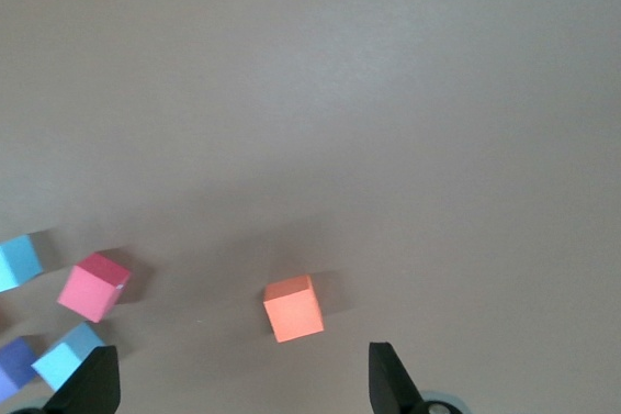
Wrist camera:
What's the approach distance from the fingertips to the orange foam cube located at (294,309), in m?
0.368

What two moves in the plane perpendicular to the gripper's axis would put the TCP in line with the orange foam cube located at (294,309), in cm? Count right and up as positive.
[4.3, -12.7]

